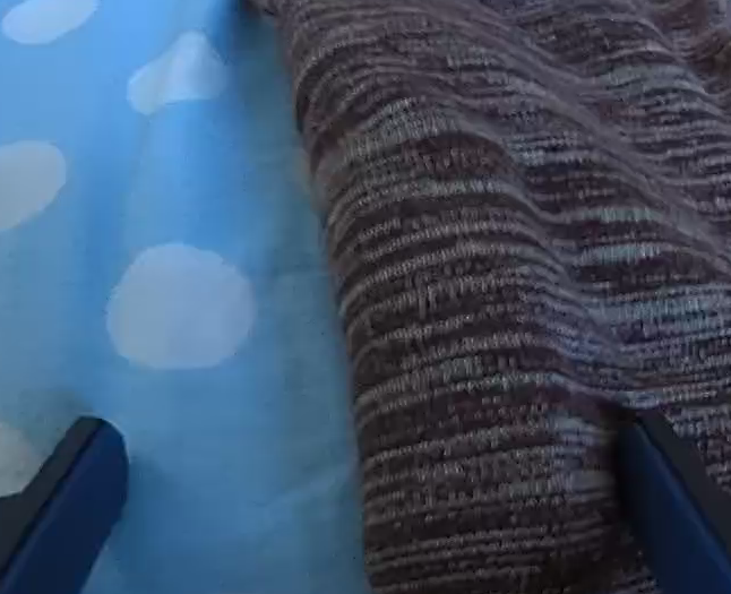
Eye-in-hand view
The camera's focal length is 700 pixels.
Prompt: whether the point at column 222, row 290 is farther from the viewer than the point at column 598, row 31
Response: Nope

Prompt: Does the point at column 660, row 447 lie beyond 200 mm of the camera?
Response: Nope

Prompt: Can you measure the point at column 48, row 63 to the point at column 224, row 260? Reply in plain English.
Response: Measured in 3D, the distance from the point at column 48, row 63 to the point at column 224, row 260 is 85 mm.

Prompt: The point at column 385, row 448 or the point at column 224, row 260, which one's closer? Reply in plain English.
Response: Depth-wise, of the point at column 224, row 260 and the point at column 385, row 448, the nearer is the point at column 385, row 448.

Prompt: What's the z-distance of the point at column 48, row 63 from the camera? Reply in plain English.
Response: Relative to the camera, the point at column 48, row 63 sits at a depth of 169 mm.

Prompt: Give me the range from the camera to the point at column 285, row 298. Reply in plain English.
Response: In camera coordinates, the point at column 285, row 298 has a depth of 143 mm.

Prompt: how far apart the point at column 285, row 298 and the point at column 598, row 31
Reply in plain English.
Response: From the point at column 285, row 298 to the point at column 598, row 31 it is 123 mm.

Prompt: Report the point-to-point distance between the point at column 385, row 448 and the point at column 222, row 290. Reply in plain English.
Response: The point at column 385, row 448 and the point at column 222, row 290 are 54 mm apart.

